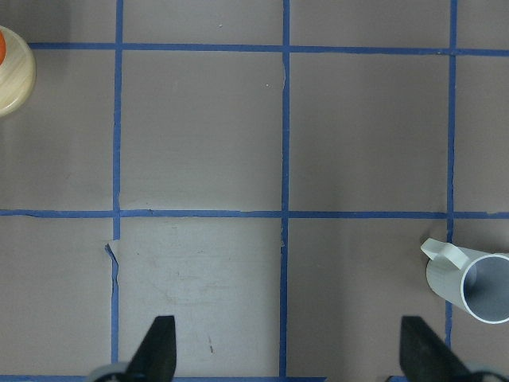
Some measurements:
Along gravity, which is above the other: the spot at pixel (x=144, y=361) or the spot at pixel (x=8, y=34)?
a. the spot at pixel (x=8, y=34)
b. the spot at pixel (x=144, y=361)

b

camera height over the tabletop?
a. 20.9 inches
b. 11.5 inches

a

